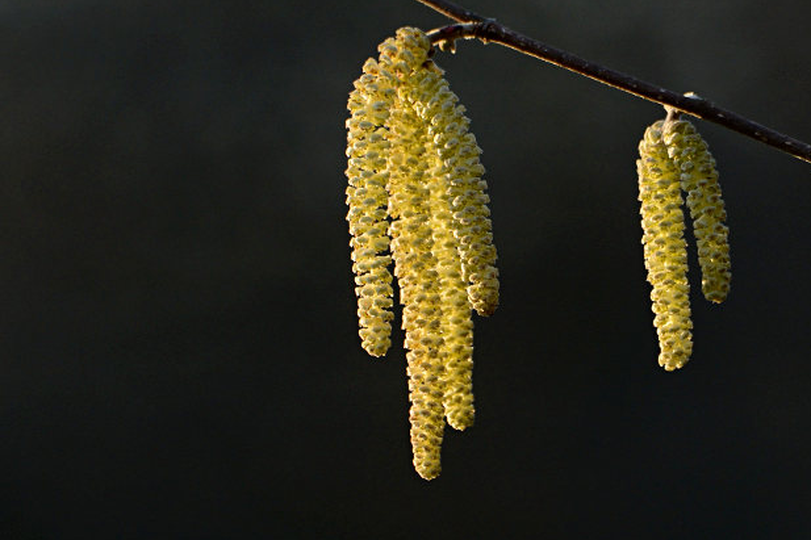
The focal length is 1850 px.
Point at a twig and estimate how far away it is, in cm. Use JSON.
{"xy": [703, 107], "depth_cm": 24.4}
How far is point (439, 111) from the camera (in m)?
0.25
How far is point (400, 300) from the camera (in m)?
0.26
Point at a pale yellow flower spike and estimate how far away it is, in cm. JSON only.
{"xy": [417, 254], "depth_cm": 25.2}
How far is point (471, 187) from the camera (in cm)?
24.8
